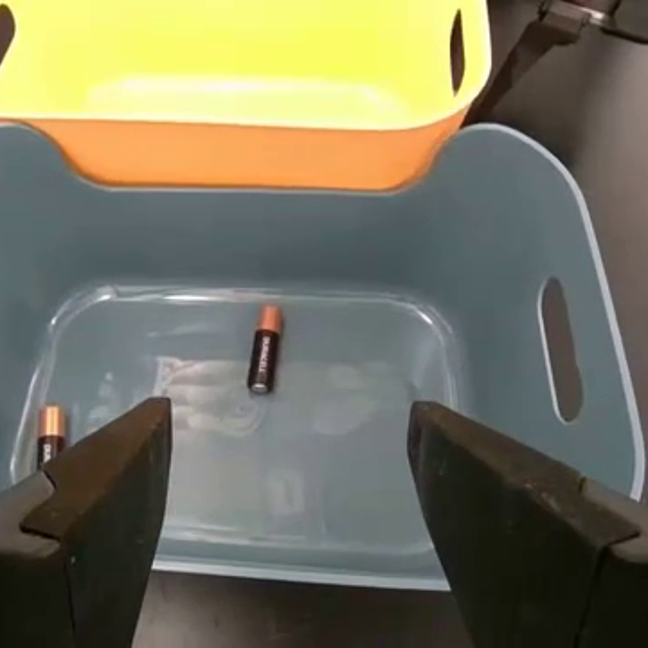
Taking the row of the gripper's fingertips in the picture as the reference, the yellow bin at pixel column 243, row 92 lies above it.
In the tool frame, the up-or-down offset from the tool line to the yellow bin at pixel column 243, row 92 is 7.3 centimetres up.
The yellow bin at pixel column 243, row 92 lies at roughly 42.3 centimetres from the camera.
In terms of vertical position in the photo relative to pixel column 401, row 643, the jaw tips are further up.
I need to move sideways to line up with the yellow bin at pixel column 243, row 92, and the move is 0.8 centimetres left.
